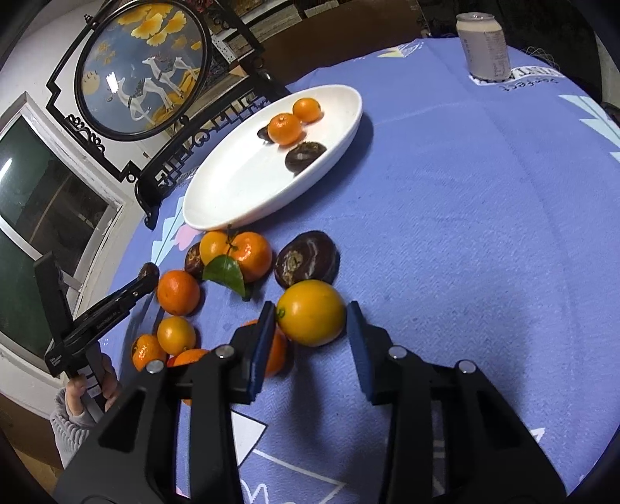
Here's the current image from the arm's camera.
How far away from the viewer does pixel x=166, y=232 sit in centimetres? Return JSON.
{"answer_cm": 35.2}

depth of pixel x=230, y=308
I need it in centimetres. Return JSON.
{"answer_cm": 18.8}

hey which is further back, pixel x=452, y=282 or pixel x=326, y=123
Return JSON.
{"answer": "pixel x=326, y=123"}

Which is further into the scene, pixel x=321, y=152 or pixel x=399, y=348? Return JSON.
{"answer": "pixel x=321, y=152"}

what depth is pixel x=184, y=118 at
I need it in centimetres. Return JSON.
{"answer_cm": 36.3}

